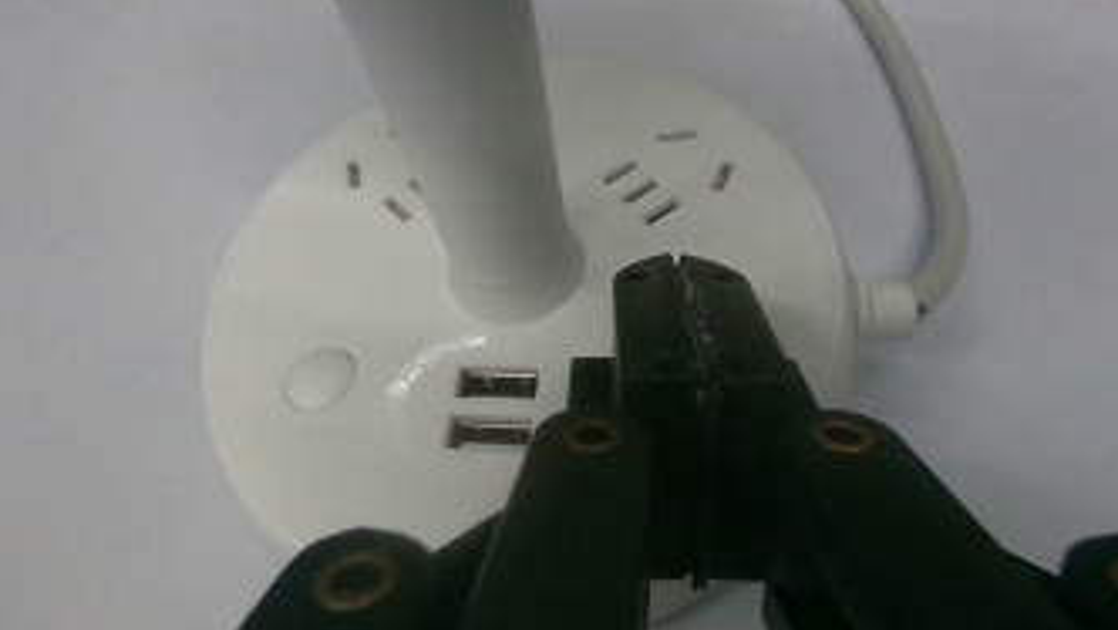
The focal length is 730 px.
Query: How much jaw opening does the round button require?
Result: 1.2 cm
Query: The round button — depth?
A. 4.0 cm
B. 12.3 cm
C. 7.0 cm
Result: B
